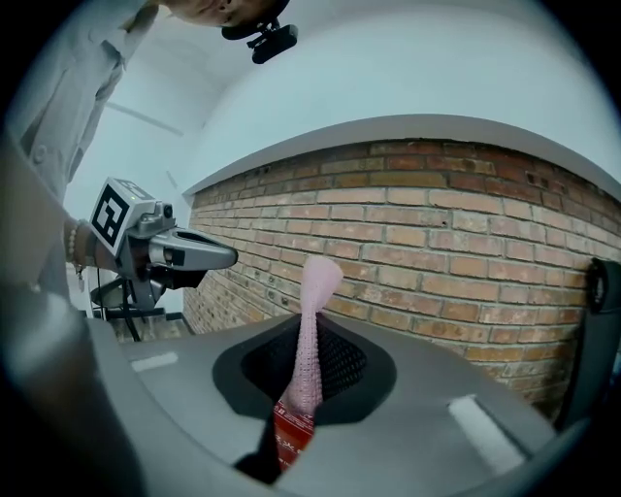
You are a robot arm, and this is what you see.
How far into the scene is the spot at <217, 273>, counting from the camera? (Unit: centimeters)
85.0 cm
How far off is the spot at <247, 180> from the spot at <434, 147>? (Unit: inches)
34.7 in
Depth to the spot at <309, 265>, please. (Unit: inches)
5.0 in
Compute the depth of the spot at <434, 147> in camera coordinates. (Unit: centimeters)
32.2 cm
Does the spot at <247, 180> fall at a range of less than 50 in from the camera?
Yes
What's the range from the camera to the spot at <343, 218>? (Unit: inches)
18.2 in
